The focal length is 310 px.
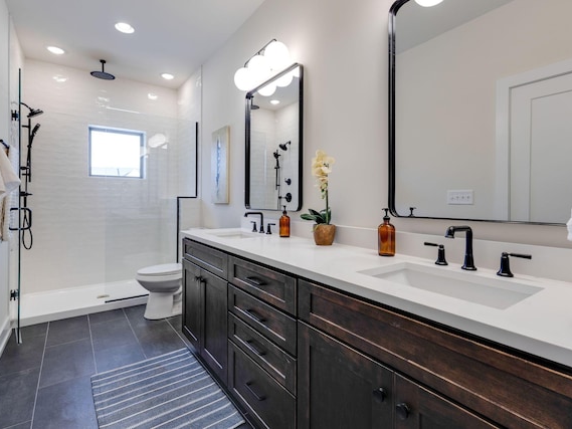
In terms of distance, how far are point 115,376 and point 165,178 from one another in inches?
91.8

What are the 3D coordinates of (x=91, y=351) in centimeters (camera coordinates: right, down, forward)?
(-141, 99, 218)

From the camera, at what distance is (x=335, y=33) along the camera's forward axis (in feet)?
5.88

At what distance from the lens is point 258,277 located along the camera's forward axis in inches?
53.3

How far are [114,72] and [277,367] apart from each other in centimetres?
385

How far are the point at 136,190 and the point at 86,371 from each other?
6.88 feet

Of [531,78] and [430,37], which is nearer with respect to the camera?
[531,78]

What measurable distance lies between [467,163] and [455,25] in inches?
22.6

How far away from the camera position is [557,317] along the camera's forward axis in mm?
681

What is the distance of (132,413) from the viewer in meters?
1.55

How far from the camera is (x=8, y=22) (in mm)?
2418

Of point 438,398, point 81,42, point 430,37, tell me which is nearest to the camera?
point 438,398

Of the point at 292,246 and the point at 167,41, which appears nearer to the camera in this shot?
the point at 292,246

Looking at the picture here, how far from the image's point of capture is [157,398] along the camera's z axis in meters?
1.67

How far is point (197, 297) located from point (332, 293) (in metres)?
1.26

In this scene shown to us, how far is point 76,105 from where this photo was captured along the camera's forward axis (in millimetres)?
3471

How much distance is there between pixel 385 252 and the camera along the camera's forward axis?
140 centimetres

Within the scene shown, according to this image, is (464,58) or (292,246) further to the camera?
(292,246)

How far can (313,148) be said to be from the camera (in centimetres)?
197

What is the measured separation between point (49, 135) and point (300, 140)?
3025mm

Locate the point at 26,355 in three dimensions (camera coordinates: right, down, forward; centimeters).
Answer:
(-182, 99, 209)

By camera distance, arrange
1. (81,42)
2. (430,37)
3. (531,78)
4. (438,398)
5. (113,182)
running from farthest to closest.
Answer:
(113,182) > (81,42) > (430,37) > (531,78) > (438,398)

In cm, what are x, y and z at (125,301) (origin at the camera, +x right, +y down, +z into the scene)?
(-166, 90, 311)
